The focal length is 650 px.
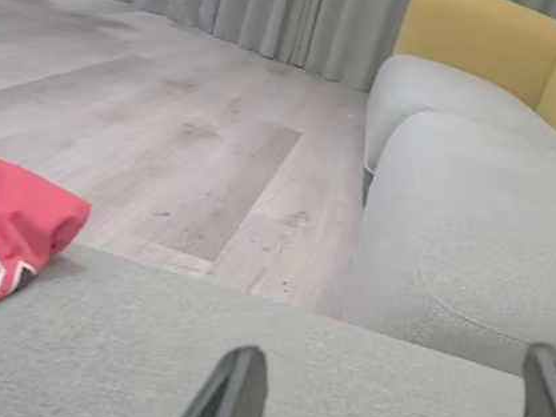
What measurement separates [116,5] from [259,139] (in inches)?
72.84

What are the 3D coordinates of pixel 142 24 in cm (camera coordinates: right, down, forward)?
(-62.8, -86.6, 344.2)

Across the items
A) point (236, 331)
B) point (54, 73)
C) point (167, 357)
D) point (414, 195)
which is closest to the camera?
point (167, 357)

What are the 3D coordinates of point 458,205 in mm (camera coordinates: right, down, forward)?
(236, -5, 842)

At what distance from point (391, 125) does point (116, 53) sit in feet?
4.285

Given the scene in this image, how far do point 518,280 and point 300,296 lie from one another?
2.132ft

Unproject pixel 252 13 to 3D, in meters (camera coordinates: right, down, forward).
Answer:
(-0.112, -1.019, 3.724)

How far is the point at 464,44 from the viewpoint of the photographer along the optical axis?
2797 millimetres

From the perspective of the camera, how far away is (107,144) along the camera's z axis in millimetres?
1739

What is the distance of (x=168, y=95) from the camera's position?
2361mm

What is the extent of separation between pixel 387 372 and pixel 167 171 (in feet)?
4.437

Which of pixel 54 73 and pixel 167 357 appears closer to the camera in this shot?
pixel 167 357

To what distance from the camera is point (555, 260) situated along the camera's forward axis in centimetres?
71.5

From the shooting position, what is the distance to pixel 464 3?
2.776 m

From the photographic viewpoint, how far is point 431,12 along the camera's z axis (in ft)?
9.296

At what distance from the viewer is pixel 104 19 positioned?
3.251 meters

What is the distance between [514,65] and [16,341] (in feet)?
8.962

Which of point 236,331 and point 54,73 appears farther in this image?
point 54,73

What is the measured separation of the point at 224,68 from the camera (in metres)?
3.043

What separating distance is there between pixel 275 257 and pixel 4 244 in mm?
1025

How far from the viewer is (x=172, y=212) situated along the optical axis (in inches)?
57.54

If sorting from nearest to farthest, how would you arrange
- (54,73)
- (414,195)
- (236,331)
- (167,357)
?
(167,357) < (236,331) < (414,195) < (54,73)
